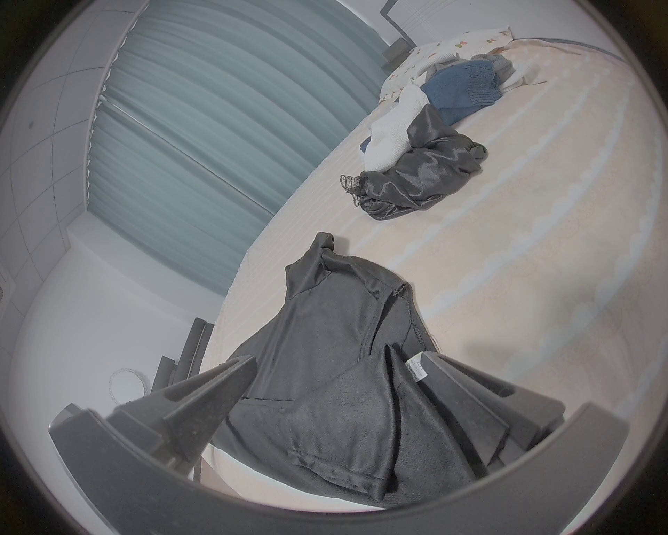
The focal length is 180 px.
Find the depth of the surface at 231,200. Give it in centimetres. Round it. Roughly 147 cm from the viewpoint.
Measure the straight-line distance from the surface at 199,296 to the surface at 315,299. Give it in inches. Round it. The distance is about 104 in.
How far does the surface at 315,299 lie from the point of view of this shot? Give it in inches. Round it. About 12 in.
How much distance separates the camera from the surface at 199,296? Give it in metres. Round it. 2.15 m from the camera.
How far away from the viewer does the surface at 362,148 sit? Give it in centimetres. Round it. The surface at 362,148 sits about 33 cm away.
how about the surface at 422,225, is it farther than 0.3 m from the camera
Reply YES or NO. NO
